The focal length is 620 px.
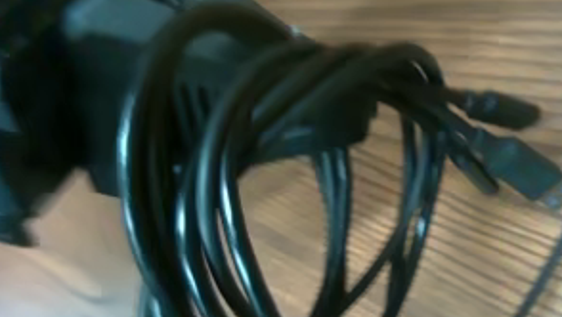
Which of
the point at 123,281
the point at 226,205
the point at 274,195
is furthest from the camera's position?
the point at 123,281

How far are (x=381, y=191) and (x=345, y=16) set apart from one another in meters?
0.10

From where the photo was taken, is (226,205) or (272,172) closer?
(226,205)

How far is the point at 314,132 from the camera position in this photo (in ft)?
0.56

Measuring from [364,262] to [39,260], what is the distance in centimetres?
30.4

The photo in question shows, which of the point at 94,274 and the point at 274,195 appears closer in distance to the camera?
the point at 274,195

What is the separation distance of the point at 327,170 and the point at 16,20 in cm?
8.9

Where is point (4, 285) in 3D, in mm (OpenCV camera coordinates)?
(-219, 103, 534)

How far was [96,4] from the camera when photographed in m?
0.17

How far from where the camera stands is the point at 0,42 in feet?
0.51

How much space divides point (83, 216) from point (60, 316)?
74mm

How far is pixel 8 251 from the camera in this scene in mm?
538

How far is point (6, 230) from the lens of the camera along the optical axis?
0.591ft

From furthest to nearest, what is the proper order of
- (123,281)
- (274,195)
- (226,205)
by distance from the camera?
(123,281) > (274,195) > (226,205)

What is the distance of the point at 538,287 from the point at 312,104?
14.0 cm

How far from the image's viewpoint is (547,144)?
24.3cm

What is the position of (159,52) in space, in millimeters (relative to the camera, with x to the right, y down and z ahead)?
(-27, -25, 150)

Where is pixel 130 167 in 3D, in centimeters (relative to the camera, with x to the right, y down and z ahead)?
(-3.2, 0.2, 14.1)

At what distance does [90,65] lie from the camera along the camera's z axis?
0.17m

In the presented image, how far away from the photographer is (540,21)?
25.3cm

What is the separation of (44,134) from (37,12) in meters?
0.03

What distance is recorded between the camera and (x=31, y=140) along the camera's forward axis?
0.542 feet
